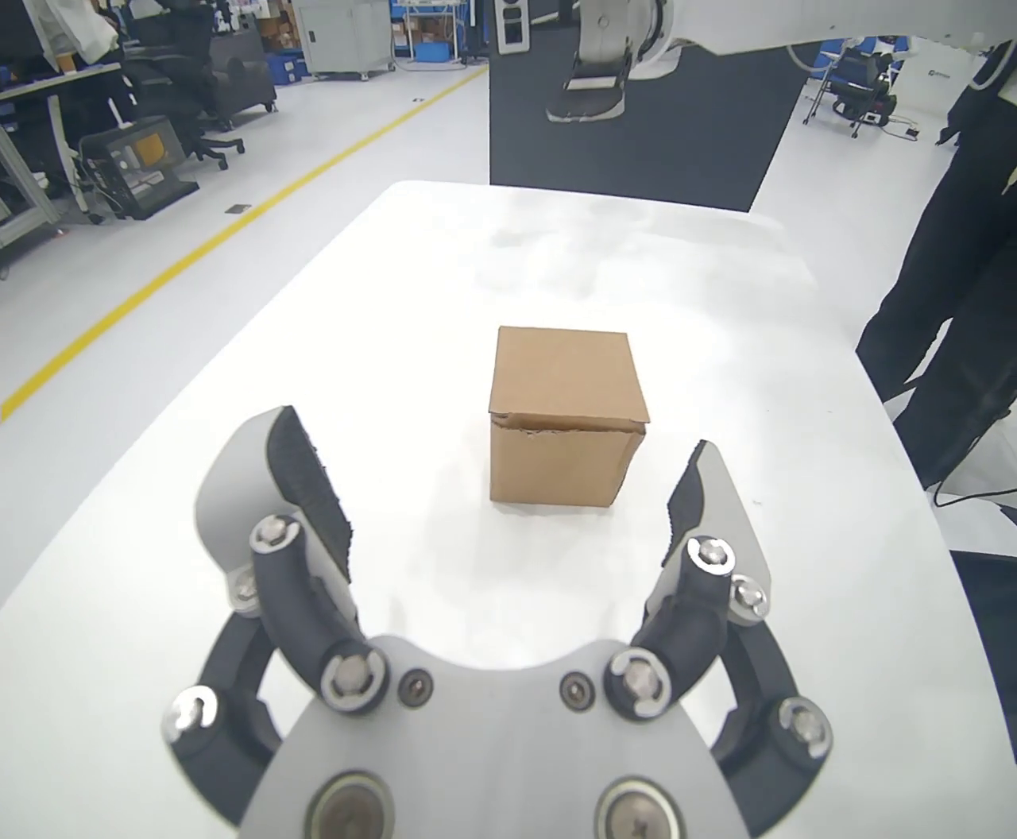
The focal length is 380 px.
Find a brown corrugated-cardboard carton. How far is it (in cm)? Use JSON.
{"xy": [570, 418], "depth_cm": 19.3}
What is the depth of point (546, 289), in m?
0.417
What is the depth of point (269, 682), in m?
0.194
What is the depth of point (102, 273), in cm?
165.4
